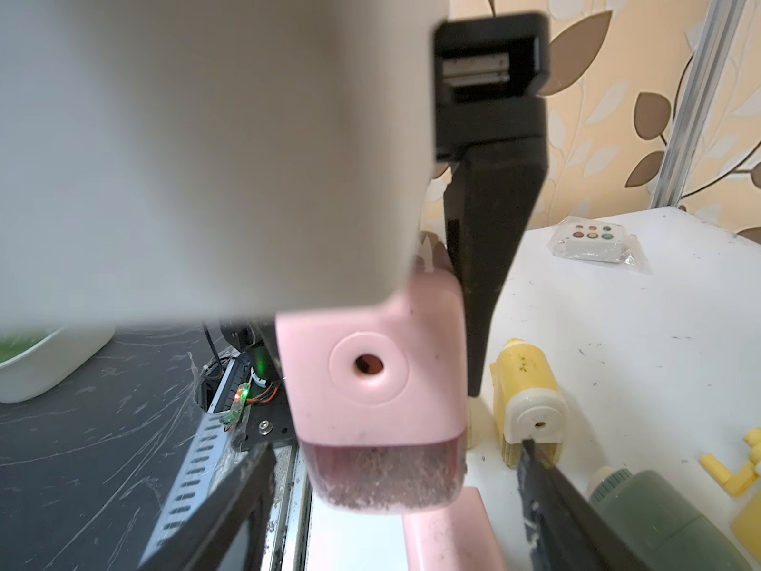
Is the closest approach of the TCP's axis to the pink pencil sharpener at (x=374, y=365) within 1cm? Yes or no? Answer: no
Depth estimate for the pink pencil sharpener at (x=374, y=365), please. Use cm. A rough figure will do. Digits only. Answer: 9
